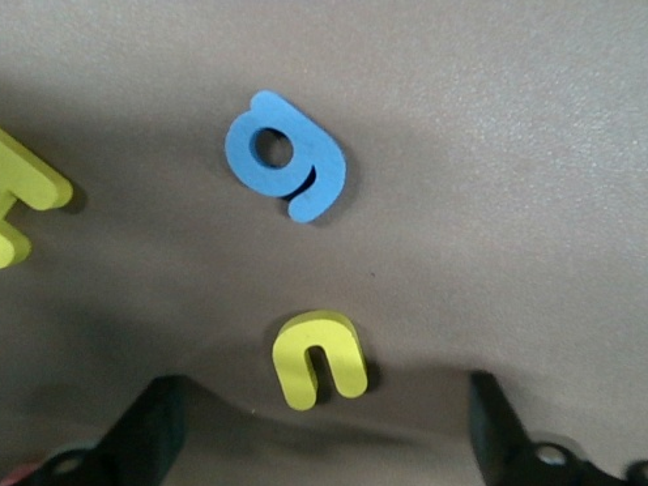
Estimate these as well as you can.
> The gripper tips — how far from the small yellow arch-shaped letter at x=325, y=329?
It measures 1.4 in.
